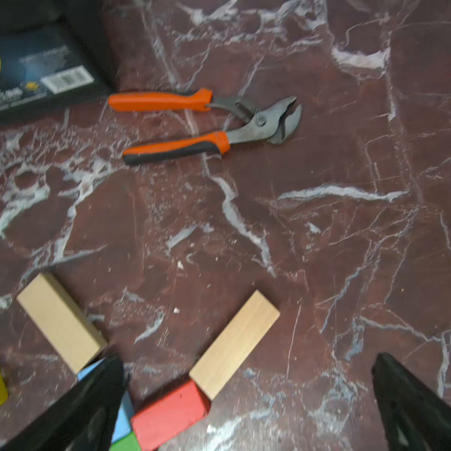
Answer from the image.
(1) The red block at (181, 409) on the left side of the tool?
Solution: Yes
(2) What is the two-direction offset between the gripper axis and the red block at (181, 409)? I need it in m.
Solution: The gripper should go 0.057 m to the left and 0.143 m down.
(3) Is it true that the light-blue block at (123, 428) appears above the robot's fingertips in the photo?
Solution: No.
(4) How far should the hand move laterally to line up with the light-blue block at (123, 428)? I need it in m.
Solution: Probably 0.106 m to the left.
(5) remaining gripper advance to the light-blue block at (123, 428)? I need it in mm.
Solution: Around 55 mm to go.
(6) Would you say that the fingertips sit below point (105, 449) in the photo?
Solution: No.
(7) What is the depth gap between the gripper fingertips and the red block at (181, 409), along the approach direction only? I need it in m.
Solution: 0.064 m ahead.
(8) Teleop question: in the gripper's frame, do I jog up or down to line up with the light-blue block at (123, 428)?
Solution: Shift down.
